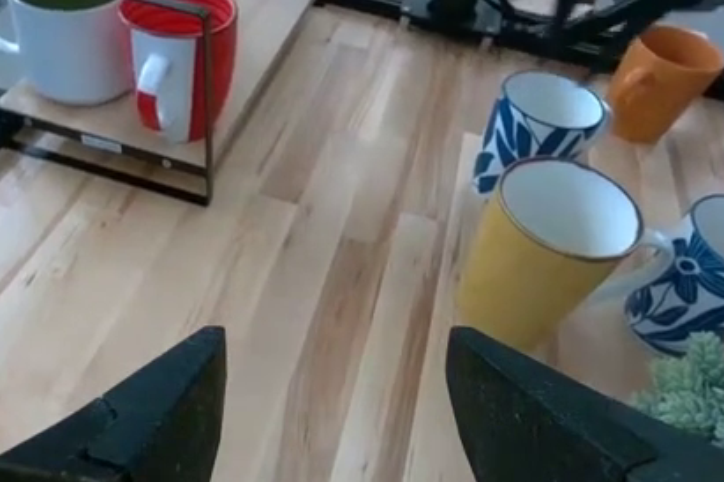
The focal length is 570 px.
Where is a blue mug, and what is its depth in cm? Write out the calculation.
Pixel: (548, 116)
Edges: (483, 142), (596, 93)
Size in pixels = sqrt((596 - 483)^2 + (142 - 93)^2) = 123 px
Physical size ≈ 10.0 cm
Depth = focal length * physical size / size in pixels = 570 * 10.0 / 123 = 46.3 cm
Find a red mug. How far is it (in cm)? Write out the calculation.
Pixel: (169, 50)
Edges: (132, 60), (233, 60)
Size in pixels = 233 - 132 = 101 px
Physical size ≈ 7.5 cm
Depth = focal length * physical size / size in pixels = 570 * 7.5 / 101 = 42.3 cm
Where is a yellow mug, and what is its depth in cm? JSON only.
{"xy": [561, 229], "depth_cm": 39.0}
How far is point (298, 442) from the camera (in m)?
0.371
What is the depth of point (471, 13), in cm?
71.7
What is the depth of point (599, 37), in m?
0.716
